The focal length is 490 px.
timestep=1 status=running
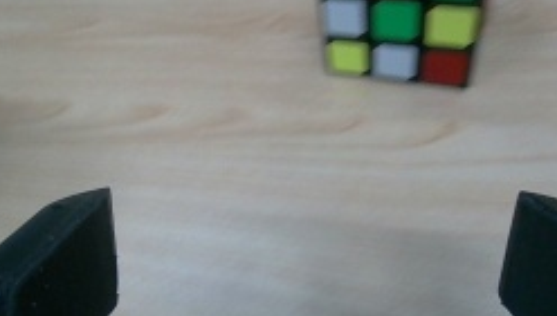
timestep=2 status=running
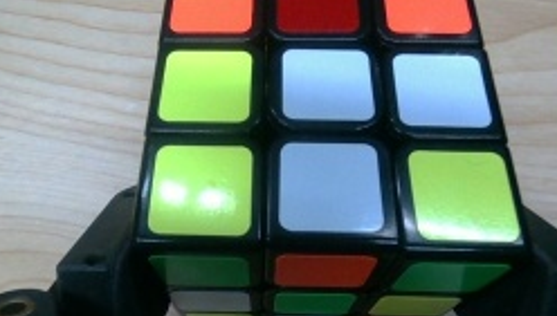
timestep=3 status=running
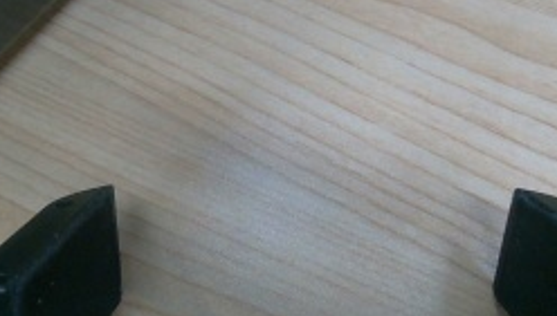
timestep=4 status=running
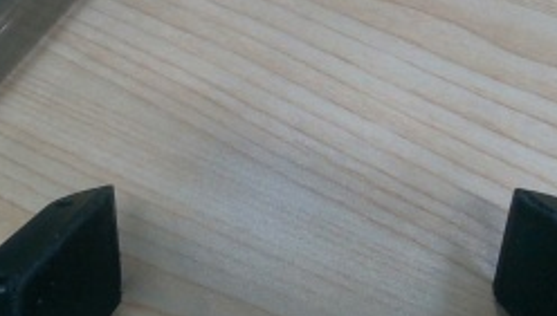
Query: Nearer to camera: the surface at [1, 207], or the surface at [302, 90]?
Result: The surface at [1, 207].
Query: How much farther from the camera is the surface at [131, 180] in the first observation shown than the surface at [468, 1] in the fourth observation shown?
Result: 0.04 m.
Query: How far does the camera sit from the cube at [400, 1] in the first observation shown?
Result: 0.17 m.
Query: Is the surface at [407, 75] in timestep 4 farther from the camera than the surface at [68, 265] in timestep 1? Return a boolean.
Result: True
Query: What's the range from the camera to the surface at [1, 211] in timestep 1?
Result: 0.19 m.
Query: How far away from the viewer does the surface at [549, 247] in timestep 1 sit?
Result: 0.08 m.
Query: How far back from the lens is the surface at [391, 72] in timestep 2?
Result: 0.07 m.
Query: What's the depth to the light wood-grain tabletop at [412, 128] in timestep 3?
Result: 0.12 m.
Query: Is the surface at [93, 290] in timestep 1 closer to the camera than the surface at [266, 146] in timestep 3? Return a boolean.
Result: True
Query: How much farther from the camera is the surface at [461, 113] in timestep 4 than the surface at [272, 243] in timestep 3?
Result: 0.02 m.
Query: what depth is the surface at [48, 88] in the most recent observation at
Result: 0.13 m.
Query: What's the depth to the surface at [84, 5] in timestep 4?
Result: 0.14 m.
